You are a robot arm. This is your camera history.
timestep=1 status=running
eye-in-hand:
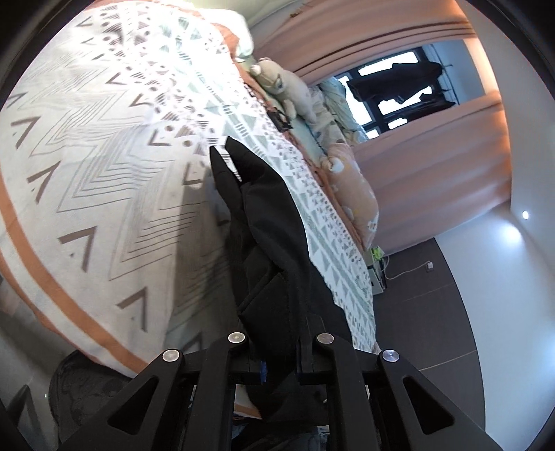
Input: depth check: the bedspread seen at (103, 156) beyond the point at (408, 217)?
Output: No.
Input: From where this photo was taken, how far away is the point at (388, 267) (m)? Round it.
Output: 2.1 m.
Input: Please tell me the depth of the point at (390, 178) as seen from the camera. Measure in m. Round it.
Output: 1.6 m.
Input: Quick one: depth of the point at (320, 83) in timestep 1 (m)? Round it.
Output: 1.4 m.
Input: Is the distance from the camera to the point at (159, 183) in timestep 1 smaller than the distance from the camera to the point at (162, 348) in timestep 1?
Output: No.
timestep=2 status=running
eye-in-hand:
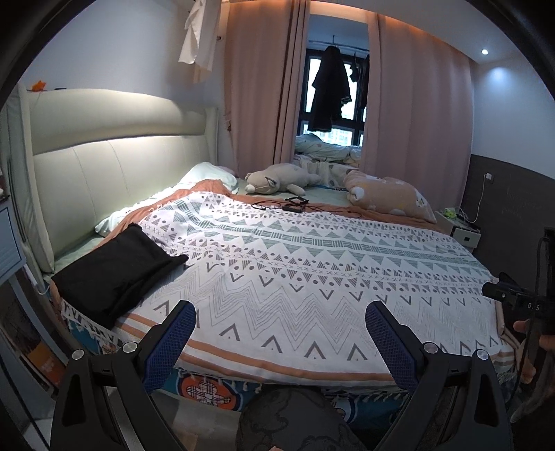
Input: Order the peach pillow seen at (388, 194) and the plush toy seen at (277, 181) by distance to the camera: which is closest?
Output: The peach pillow.
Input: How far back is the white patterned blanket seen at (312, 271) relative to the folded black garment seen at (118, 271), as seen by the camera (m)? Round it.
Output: 0.2 m.
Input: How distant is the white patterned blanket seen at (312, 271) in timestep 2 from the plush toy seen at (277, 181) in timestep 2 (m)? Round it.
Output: 0.9 m.
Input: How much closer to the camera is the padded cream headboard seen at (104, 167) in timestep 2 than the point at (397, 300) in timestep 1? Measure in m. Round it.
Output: 1.1 m.
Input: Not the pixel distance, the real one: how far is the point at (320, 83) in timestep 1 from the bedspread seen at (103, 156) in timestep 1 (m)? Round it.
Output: 1.8 m.
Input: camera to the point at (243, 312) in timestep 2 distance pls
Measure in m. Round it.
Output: 0.4 m.
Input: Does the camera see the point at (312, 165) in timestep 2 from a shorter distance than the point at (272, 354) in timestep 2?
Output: No.
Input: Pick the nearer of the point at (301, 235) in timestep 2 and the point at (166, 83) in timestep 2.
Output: The point at (301, 235) in timestep 2.
